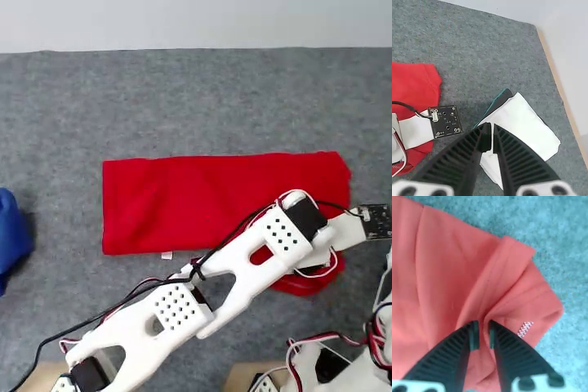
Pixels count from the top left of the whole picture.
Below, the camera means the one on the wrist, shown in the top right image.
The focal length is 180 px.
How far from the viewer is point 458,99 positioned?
1.330ft

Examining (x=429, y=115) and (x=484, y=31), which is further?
(x=484, y=31)

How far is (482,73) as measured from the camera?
0.465 metres

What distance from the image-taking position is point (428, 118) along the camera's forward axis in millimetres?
223

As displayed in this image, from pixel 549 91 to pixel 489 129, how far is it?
45.1 cm

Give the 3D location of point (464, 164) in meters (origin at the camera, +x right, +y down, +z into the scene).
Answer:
(-0.013, 0.033, 0.093)

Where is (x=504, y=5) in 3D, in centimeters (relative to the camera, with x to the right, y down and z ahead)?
(4.3, -27.7, 55.5)

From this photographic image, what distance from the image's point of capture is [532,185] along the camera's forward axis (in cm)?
7.4

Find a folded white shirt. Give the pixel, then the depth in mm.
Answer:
(521, 130), 372 mm

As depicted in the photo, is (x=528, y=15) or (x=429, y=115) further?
(x=528, y=15)

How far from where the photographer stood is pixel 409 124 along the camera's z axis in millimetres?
228

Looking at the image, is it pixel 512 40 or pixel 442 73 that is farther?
pixel 512 40

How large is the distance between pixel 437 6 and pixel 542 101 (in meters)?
0.379

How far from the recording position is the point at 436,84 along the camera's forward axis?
15.59 inches

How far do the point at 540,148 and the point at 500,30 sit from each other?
37.1 cm

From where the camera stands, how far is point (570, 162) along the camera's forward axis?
0.461m

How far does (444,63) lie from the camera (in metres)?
0.431

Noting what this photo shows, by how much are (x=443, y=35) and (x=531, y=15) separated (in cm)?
31.6
